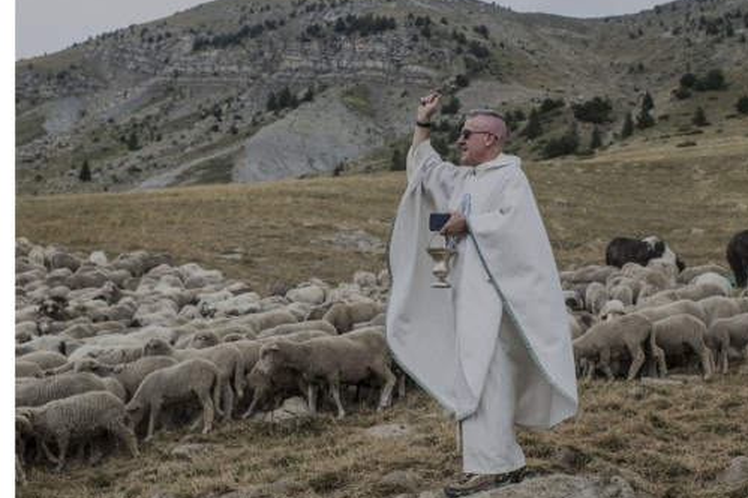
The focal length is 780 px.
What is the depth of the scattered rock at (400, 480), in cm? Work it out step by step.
Edge pixels: (380, 479), (416, 485)
Real span ≈ 28.9 cm
Span in the image = √((416 - 380)² + (485 - 479)²) = 36 px
Depth = focal length × real span / span in the image = 780 × 28.9 / 36 = 626.2 cm
